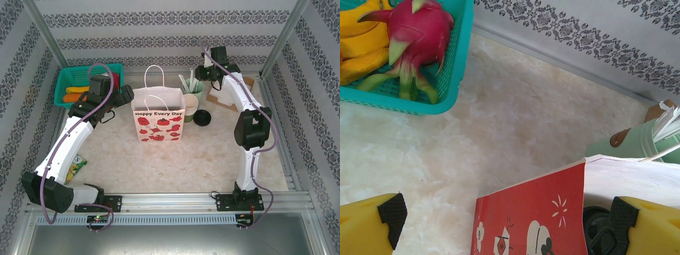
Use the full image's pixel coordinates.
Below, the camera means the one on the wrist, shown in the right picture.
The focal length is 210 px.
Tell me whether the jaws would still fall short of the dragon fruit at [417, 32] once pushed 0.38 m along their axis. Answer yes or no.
No
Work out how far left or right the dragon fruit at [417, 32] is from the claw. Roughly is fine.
Just about 5 in to the left.
